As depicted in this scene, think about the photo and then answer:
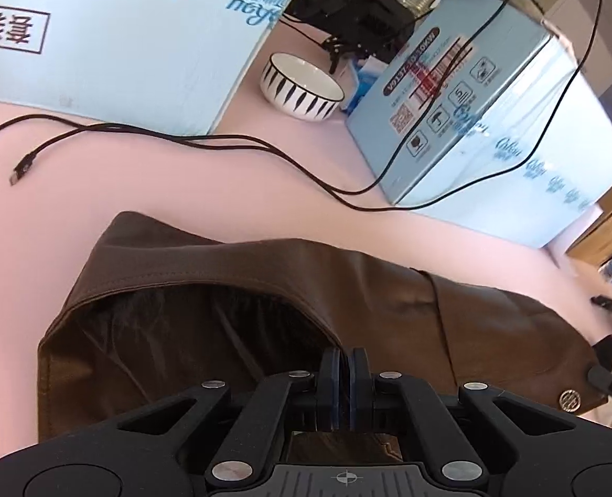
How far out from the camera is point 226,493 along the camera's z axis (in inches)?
2.13

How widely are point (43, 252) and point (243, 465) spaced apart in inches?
8.13

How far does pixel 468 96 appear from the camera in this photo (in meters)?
0.372

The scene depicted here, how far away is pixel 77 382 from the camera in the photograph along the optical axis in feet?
0.534

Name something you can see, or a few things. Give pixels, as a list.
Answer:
- button (569, 399)
- brown leather-like garment (254, 299)

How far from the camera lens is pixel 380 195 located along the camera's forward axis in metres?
0.460

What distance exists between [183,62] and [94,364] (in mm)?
228

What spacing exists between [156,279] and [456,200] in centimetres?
42.2

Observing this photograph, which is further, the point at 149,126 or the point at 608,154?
the point at 608,154

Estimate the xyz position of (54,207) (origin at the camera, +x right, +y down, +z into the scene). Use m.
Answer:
(-0.169, -0.028, 0.221)

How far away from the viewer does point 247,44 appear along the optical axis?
27.7 centimetres

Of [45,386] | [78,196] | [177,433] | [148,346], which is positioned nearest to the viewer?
[177,433]

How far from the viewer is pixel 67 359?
0.544 ft

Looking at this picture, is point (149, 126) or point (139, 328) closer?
point (139, 328)

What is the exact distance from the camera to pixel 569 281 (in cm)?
71.9

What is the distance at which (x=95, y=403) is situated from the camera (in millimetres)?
162

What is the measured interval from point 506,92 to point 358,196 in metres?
0.200

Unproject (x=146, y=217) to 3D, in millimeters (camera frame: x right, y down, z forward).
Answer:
(-100, -19, 229)
